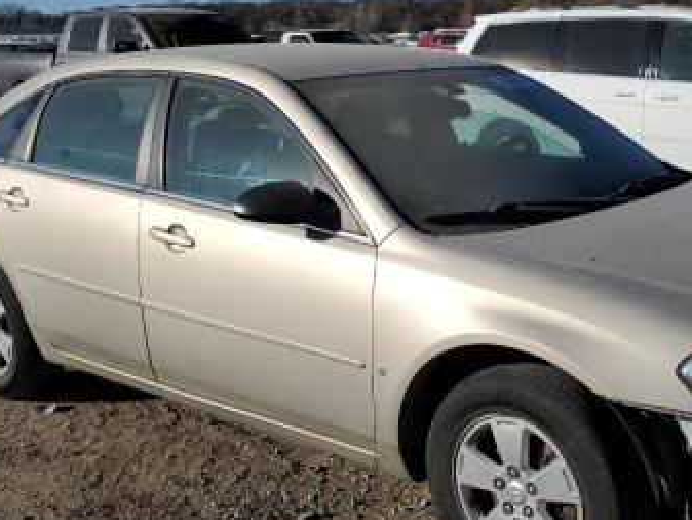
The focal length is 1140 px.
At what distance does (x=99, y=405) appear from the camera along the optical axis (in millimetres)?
5220

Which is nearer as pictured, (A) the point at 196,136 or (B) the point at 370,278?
(B) the point at 370,278

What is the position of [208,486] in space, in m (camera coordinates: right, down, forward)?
(-0.51, 0.84, 4.28)

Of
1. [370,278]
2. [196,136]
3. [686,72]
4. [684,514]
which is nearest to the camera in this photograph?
[684,514]

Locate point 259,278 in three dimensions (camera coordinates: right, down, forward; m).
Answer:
(-0.29, 0.06, 3.87)

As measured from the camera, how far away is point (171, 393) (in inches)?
174

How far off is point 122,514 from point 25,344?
50.8 inches

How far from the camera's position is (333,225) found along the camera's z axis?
3.71m

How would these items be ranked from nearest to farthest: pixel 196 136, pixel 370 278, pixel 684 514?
pixel 684 514, pixel 370 278, pixel 196 136

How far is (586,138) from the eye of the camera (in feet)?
14.9

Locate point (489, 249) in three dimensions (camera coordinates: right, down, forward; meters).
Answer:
(0.44, -0.03, 3.45)

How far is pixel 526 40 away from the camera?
10218 millimetres

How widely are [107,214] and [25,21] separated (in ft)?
191

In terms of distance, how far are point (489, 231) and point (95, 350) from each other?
6.10 feet

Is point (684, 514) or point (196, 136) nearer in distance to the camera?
point (684, 514)

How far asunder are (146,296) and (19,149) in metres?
1.20

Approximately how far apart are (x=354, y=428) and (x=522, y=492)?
2.27 feet

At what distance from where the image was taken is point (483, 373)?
3268 mm

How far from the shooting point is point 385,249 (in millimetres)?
3560

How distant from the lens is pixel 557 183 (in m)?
4.11

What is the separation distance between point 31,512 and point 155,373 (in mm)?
665

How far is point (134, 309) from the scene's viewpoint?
14.4 ft

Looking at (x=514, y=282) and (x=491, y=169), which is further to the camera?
(x=491, y=169)
